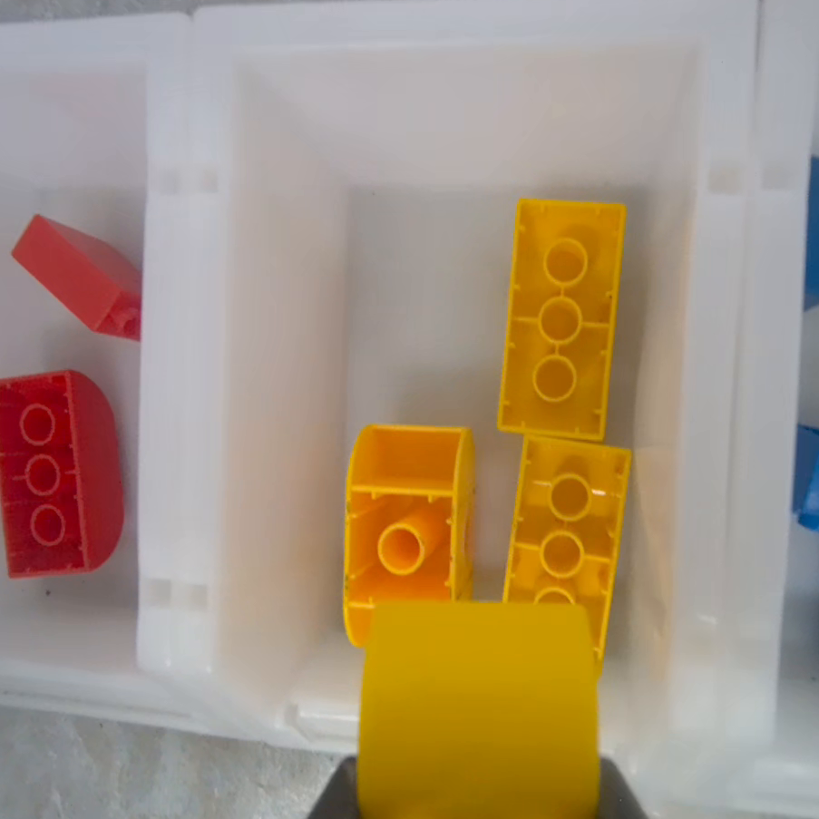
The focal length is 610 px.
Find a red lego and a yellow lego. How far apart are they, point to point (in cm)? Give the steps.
Red lego: pixel (53, 426), depth ≈ 20.8 cm
Yellow lego: pixel (567, 248), depth ≈ 17.9 cm
Difference across the image ≈ 17.7 cm
Depth difference = 20.8 - 17.9 = 2.9 cm
Distance = √(difference across the image² + depth difference²) = √(17.7² + 2.9²) = 17.9 cm
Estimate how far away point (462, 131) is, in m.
0.164
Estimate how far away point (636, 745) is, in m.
0.154
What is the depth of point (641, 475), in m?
0.166
